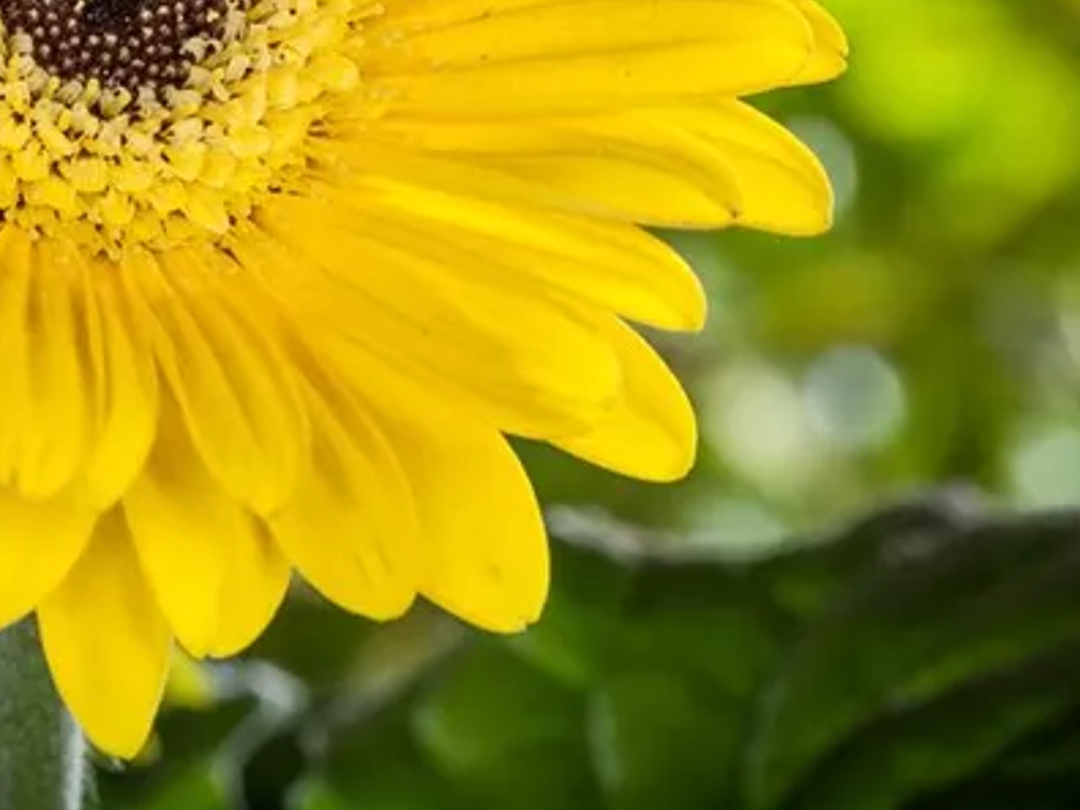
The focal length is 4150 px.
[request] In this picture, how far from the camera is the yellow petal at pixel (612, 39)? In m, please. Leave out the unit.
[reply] 0.245
